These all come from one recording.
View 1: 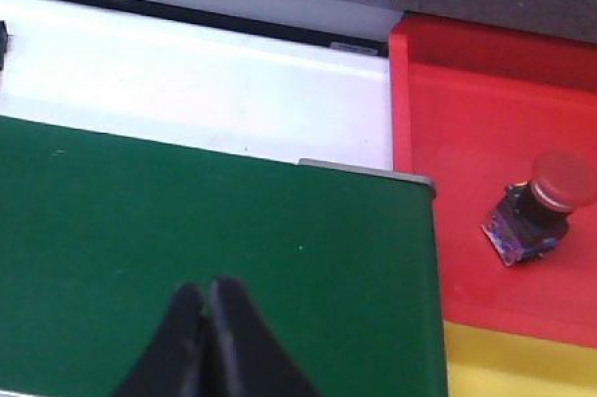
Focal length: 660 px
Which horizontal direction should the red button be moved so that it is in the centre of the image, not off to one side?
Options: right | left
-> left
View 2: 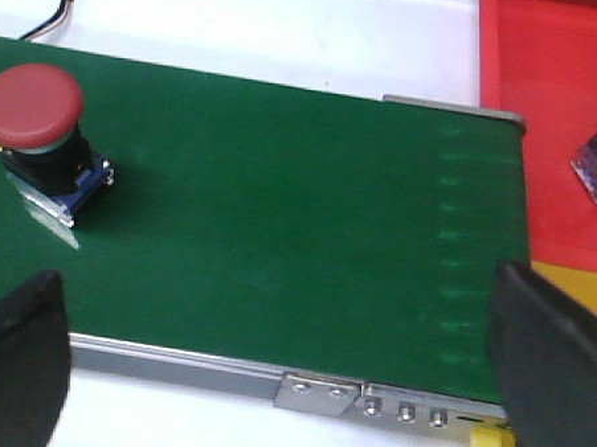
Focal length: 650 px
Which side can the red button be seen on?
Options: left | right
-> left
